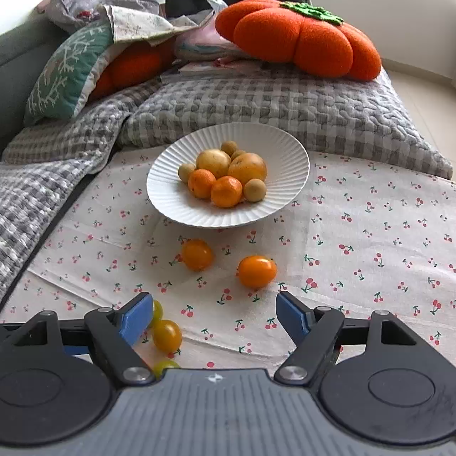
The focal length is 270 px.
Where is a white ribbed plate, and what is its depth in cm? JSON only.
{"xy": [280, 149], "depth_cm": 34.6}
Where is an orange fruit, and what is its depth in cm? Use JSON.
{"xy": [256, 270], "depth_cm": 25.1}
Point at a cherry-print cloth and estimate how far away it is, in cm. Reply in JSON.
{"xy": [395, 242], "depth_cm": 26.2}
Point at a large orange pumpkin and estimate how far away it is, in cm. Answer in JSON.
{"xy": [302, 38], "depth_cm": 35.1}
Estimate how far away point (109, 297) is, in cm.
29.1
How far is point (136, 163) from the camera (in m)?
0.455
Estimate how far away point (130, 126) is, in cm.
46.2
